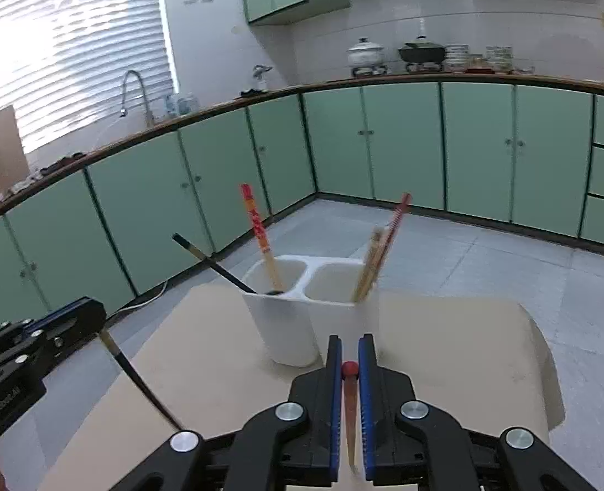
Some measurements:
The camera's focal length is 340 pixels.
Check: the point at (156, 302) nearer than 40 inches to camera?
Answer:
No.
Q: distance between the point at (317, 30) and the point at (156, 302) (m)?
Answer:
2.249 meters.
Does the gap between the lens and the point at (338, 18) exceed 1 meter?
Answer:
Yes.
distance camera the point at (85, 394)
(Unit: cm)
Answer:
108.8 centimeters.
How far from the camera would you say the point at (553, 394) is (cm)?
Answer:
45.2 centimeters.
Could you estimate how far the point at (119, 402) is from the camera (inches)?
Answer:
15.8 inches.
